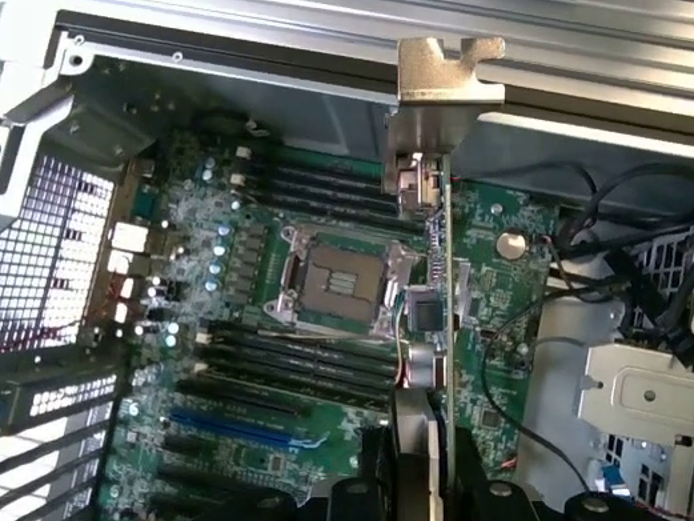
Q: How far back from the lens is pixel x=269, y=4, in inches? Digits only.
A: 17
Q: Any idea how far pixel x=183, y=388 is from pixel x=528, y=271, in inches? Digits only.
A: 10
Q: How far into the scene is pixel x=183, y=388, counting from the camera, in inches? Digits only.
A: 15
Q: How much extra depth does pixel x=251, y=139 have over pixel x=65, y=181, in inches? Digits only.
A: 3
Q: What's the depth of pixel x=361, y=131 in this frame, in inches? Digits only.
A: 13
